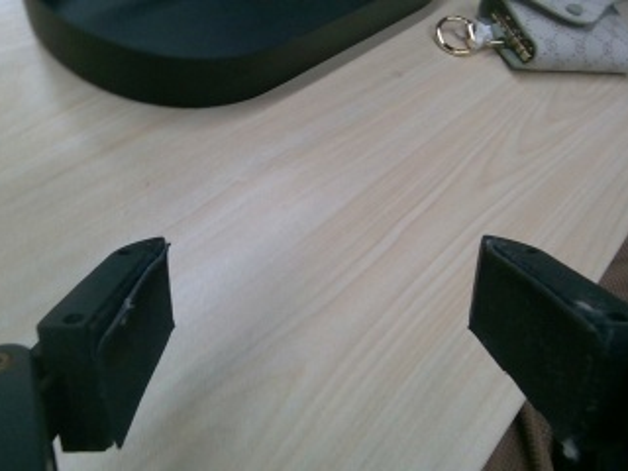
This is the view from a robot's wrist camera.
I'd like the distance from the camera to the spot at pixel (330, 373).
That's 16.0 centimeters.
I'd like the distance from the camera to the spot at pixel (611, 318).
That's 6.9 centimeters.
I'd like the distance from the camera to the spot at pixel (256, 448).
That's 14.1 centimeters.
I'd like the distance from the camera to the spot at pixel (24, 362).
That's 5.9 centimeters.
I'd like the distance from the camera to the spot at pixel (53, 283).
That's 14.6 centimeters.
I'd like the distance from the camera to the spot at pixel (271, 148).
That's 20.2 centimeters.
